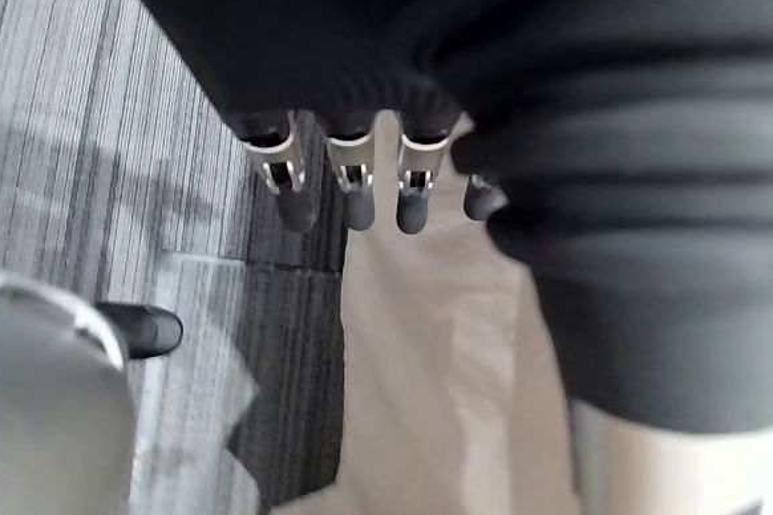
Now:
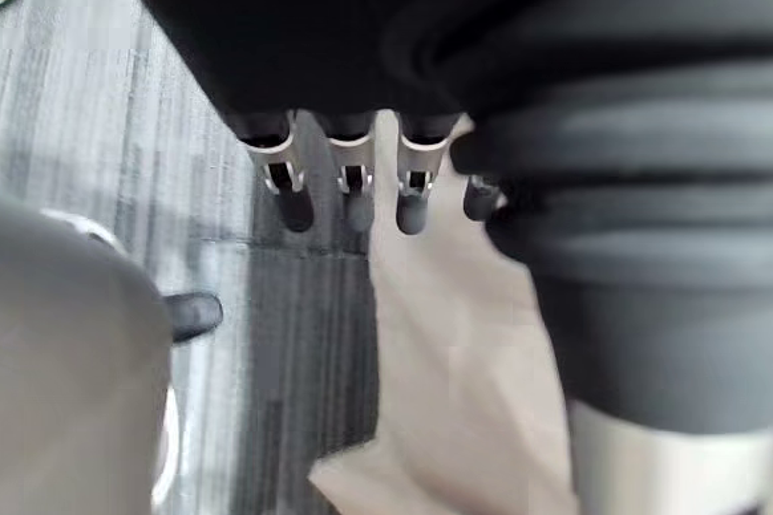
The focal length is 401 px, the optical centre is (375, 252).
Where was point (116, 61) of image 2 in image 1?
[76, 48]
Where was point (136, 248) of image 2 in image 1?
[89, 258]
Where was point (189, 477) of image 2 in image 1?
[138, 506]
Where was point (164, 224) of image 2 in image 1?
[120, 232]
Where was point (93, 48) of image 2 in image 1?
[51, 31]
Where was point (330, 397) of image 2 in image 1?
[290, 420]
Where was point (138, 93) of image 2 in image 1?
[100, 85]
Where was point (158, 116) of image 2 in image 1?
[121, 112]
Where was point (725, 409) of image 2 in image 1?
on the gripper
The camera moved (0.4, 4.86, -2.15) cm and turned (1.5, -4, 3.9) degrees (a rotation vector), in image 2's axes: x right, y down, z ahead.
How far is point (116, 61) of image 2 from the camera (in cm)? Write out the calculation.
In image 1: (76, 48)
Lens distortion: small
Without the rotation = (76, 48) rotated by (-1.5, 4, -3.9) degrees = (109, 89)
Parallax in y = 89 − 61 = 28 px
Pixels from centre = 89 − 252 = -163 px
Depth = (focal length × move down − pixels from centre × move ahead) / parallax = (401 × 4.86 − (-163) × (-2.15)) / 28 = (1948.86 − 350.45) / 28 = 1598.41 / 28 = 57.1 cm
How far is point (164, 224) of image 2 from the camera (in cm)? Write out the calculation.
In image 1: (120, 232)
Lens distortion: small
Without the rotation = (120, 232) rotated by (-1.5, 4, -3.9) degrees = (157, 259)
Parallax in y = 259 − 224 = 35 px
Pixels from centre = 259 − 252 = 7 px
Depth = (focal length × move down − pixels from centre × move ahead) / parallax = (401 × 4.86 − 7 × (-2.15)) / 35 = (1948.86 − (-15.05)) / 35 = 1963.91 / 35 = 56.1 cm
